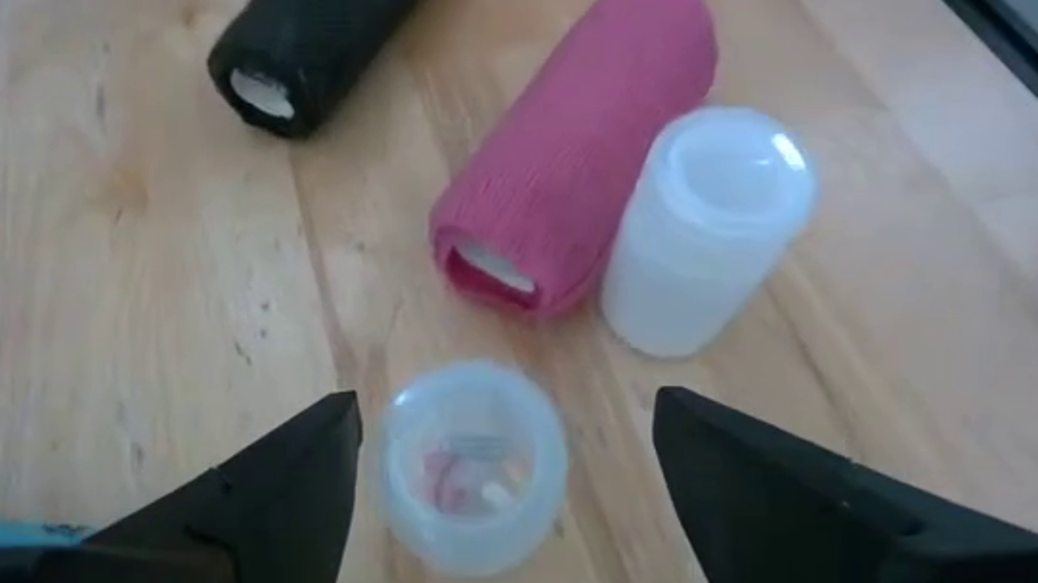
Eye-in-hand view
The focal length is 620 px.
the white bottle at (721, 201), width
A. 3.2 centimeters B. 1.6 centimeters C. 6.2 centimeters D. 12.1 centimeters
A
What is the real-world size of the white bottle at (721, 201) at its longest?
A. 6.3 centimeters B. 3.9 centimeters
A
